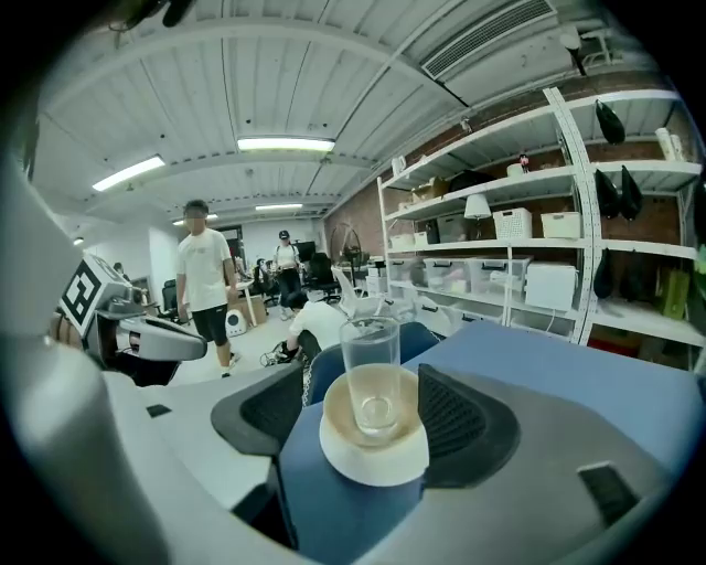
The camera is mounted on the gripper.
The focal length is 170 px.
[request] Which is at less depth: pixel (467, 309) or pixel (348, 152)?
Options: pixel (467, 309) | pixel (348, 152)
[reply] pixel (467, 309)
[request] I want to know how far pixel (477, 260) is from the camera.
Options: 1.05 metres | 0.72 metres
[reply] 1.05 metres
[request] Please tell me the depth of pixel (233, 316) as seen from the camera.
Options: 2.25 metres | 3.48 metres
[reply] 2.25 metres
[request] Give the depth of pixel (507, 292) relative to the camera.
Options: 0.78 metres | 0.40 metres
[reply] 0.78 metres
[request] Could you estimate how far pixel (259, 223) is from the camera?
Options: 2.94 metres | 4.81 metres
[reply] 4.81 metres
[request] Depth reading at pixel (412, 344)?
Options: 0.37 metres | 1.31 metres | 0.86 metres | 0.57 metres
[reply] 0.37 metres
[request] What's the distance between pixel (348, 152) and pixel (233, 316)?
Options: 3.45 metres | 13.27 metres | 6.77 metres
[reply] 3.45 metres
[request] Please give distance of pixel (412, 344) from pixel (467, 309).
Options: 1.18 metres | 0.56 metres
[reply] 1.18 metres
